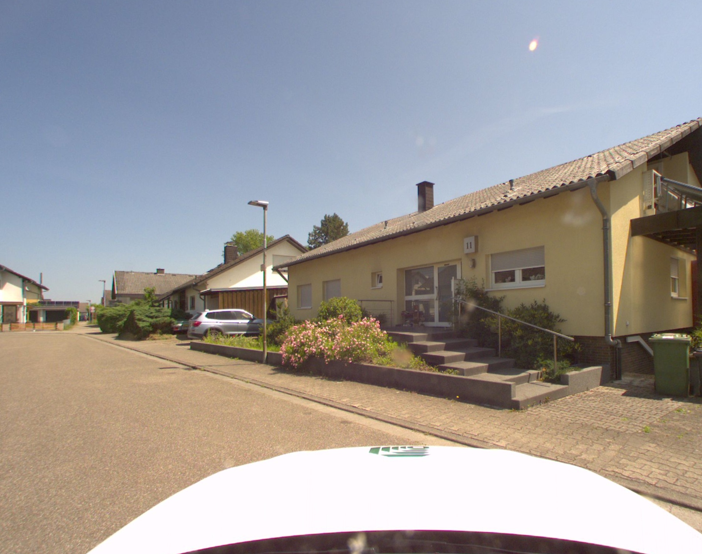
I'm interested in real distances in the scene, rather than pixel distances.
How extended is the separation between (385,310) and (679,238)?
357 inches

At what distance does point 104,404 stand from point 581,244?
31.5 feet

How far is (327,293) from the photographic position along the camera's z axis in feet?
57.5

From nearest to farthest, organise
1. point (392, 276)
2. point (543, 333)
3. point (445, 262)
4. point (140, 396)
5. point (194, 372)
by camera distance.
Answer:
point (140, 396) < point (543, 333) < point (194, 372) < point (445, 262) < point (392, 276)

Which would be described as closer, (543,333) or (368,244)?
(543,333)

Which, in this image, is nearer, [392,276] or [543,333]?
[543,333]

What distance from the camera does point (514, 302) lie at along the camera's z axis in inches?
353

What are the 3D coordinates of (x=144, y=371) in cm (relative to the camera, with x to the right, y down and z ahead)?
(-532, 247, 1016)

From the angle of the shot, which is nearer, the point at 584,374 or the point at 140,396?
the point at 584,374

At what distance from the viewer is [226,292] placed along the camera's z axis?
2215 cm

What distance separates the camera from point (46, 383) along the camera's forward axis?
866 centimetres

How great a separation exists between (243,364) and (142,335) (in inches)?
584

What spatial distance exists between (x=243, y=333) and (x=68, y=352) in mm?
6933

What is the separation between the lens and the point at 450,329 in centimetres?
923

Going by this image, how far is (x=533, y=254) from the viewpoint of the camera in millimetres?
8755

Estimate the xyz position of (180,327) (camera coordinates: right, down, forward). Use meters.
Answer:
(-10.36, 3.18, 24.08)

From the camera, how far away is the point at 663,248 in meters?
9.00

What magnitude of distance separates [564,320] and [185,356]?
40.7 feet

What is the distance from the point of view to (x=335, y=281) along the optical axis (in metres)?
16.9

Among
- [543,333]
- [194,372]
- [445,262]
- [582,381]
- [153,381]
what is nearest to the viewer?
[582,381]

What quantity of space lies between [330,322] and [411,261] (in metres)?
4.09

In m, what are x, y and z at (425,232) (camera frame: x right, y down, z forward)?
(2.46, -1.41, 11.89)

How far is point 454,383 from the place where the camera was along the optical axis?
6122mm
